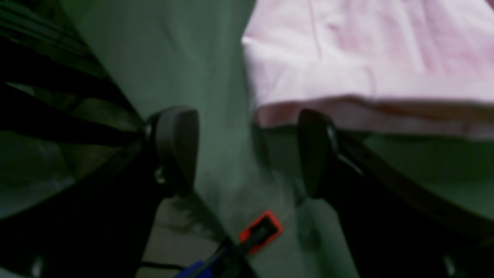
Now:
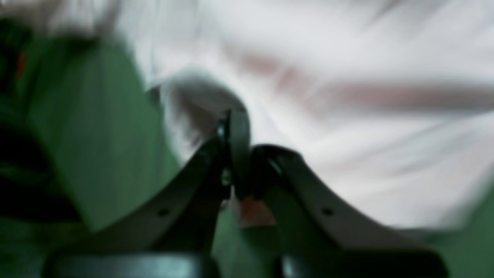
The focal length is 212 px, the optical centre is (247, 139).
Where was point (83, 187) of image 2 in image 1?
[135, 84]
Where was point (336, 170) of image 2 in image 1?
out of view
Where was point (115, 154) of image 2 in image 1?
[179, 42]
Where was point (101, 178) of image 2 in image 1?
[159, 74]
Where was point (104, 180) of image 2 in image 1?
[163, 76]
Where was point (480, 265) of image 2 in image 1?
out of view
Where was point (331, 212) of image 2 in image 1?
on the gripper
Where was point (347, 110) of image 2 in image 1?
out of view
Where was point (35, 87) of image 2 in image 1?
out of view
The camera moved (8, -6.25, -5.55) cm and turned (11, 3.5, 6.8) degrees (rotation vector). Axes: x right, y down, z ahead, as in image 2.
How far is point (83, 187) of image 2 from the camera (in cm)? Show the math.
In image 1: (135, 84)
Lens distortion: small
Without the rotation = (135, 84) rotated by (-11, -3.5, -6.8) degrees = (118, 139)
Shift in y = 139 - 187 = -48 px
Pixels from centre = 139 - 139 = 0 px
Depth = (focal length * move down - pixels from centre * move ahead) / shift = (212 * (-6.25) - 0 * (-5.55)) / (-48) = (-1325 - 0) / (-48) = -1325 / (-48) = 27.6 cm
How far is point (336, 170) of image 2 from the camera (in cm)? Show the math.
In image 1: out of view, so can't triangulate
Depth ≈ 17.4 cm
